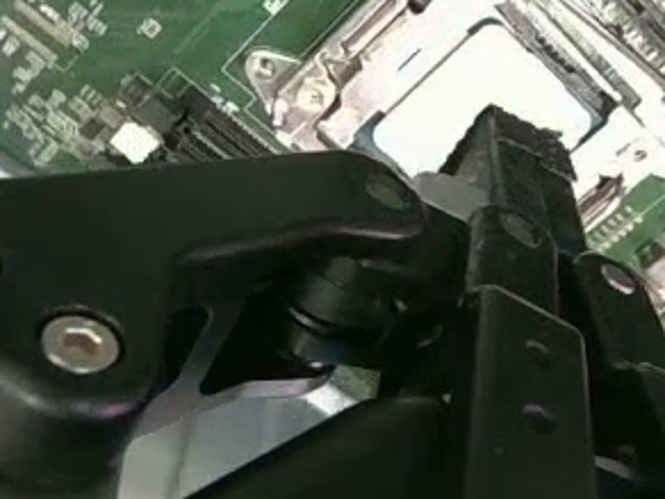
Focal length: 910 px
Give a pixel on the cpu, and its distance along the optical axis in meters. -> (x=465, y=80), 0.215 m
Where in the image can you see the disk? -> not in view
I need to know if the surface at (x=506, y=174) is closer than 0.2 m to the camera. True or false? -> true
